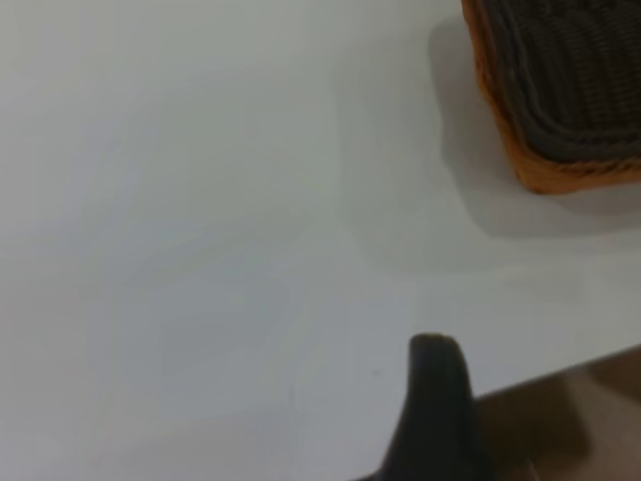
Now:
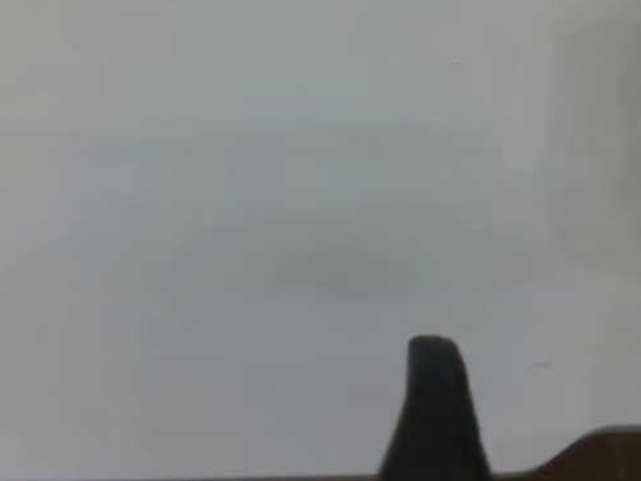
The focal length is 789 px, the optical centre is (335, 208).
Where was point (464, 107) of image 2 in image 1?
[258, 153]
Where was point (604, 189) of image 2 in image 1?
[395, 199]
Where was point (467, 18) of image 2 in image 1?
[241, 65]
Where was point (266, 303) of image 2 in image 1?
[119, 390]
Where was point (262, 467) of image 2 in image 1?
out of view
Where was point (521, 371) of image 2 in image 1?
[360, 384]
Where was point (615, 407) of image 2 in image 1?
hidden
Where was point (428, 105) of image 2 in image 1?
[225, 158]
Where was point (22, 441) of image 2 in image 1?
out of view
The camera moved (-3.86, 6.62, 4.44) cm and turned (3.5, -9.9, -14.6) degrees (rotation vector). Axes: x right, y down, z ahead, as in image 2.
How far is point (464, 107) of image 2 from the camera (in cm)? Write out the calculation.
Match in image 1: (258, 153)
Lens distortion: small
With the camera's turn undone = (258, 153) rotated by (-3.5, 9.9, 14.6) degrees = (403, 201)
Shift in y = 201 − 107 = 94 px
Pixels from centre = 201 − 208 = -7 px
Depth = (focal length × move down − pixels from centre × move ahead) / shift = (789 × 6.62 − (-7) × 4.44) / 94 = (5223.18 − (-31.08)) / 94 = 5254.26 / 94 = 55.9 cm
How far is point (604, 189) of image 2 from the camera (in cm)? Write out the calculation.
Match in image 1: (395, 199)
Lens distortion: small
With the camera's turn undone = (395, 199) rotated by (-3.5, 9.9, 14.6) degrees = (528, 281)
Shift in y = 281 − 189 = 92 px
Pixels from centre = 281 − 208 = 73 px
Depth = (focal length × move down − pixels from centre × move ahead) / shift = (789 × 6.62 − 73 × 4.44) / 92 = (5223.18 − 324.12) / 92 = 4899.06 / 92 = 53.3 cm
